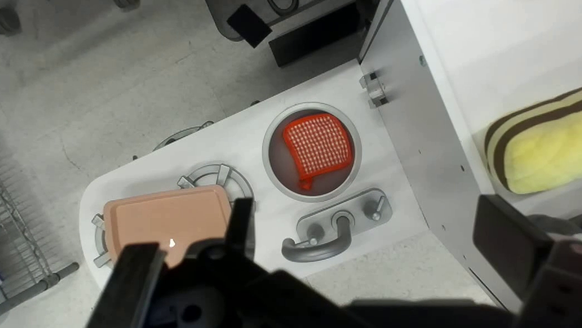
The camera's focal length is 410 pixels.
### If you measured from the camera, would the surface at column 130, row 63 or the surface at column 103, row 239 be closer?
the surface at column 103, row 239

### Does the surface at column 150, row 43 or the surface at column 89, row 240 sit farther from the camera?
the surface at column 150, row 43

### What's the distance between the surface at column 513, row 12 and the surface at column 150, row 43?
approximately 1018 millimeters

